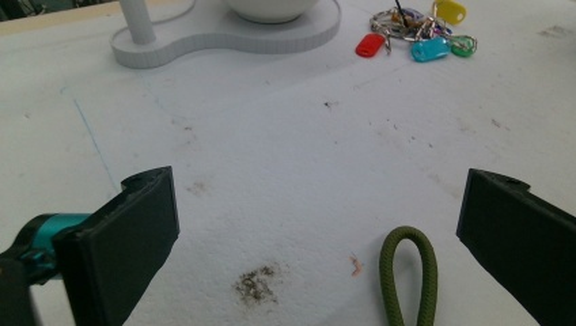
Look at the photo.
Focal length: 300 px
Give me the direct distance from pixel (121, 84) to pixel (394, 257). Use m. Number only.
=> 0.252
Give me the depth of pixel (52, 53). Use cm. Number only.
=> 27.3
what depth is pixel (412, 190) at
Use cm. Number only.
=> 20.2
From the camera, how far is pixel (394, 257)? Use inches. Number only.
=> 6.7
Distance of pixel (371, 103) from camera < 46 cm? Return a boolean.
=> true
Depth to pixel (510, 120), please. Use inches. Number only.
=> 10.1
